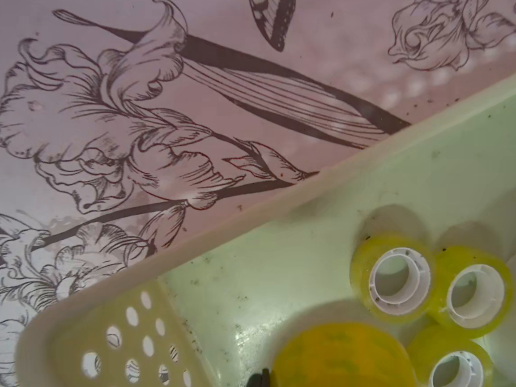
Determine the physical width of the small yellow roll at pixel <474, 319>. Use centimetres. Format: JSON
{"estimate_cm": 4.4}
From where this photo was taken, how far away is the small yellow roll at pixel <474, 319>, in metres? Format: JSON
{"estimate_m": 0.173}
